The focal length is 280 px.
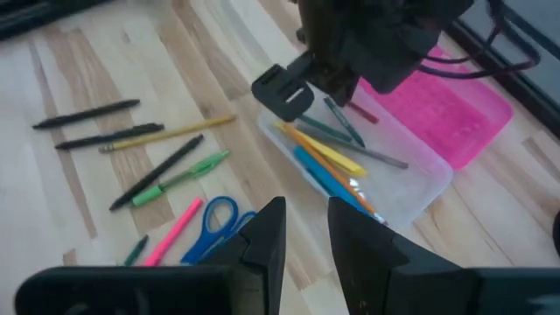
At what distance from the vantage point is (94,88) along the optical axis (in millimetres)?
417

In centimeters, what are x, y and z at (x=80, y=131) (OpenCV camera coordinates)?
(-27.6, -3.8, 39.0)

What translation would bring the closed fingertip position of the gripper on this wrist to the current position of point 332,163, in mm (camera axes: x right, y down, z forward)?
(56, -14, 252)

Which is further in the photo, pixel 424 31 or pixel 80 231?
pixel 80 231

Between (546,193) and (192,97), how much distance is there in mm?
483

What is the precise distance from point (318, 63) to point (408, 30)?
0.079m

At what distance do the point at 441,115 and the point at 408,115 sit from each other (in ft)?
0.151

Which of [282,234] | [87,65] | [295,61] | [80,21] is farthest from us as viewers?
[80,21]

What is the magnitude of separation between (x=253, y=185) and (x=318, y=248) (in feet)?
0.356

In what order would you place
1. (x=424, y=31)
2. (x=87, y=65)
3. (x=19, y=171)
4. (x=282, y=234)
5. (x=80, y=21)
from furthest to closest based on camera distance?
1. (x=80, y=21)
2. (x=87, y=65)
3. (x=19, y=171)
4. (x=424, y=31)
5. (x=282, y=234)

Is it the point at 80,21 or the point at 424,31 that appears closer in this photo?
the point at 424,31

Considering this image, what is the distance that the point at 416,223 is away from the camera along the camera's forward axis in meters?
0.342

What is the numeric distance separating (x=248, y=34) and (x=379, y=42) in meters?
0.295

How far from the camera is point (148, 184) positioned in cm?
35.8

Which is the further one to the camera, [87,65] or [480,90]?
[87,65]

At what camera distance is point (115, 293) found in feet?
0.118

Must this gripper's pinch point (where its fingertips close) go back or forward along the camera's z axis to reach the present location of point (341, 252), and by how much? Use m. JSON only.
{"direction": "back", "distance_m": 0.020}

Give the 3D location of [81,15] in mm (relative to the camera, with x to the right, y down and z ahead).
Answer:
(-334, -242, 472)

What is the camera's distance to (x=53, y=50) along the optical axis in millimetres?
445

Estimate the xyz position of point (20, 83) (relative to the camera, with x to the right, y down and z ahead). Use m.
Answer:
(-0.388, -0.113, 0.421)

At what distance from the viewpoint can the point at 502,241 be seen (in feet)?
1.095

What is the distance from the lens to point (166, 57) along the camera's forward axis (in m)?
0.438

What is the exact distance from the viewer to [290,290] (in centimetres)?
31.5

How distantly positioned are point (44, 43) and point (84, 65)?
87mm

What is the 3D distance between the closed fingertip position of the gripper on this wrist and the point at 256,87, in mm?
169

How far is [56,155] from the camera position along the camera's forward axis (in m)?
0.377

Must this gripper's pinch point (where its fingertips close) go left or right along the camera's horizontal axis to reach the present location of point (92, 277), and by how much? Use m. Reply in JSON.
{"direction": "left", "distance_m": 0.034}
